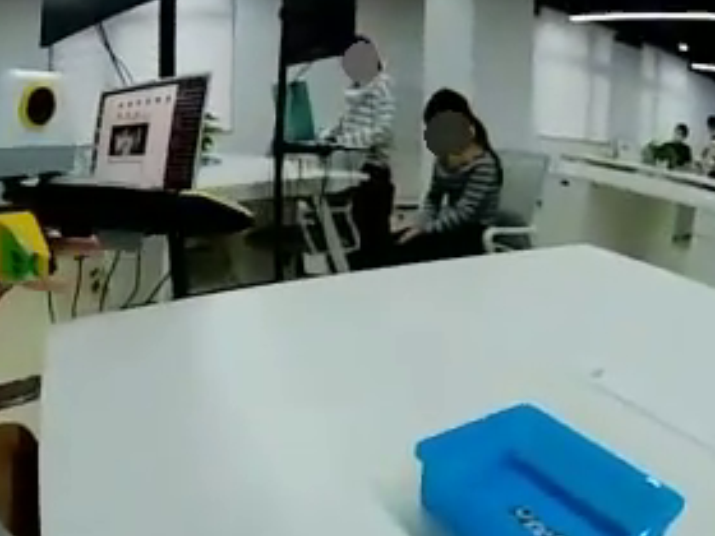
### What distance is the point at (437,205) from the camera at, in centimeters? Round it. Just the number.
233

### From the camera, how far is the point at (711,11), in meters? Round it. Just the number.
4.00

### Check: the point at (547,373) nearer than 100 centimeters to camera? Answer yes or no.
yes

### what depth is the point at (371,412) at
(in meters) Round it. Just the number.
0.51

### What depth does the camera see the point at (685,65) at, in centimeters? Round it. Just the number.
554

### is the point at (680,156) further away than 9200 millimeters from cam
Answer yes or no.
no

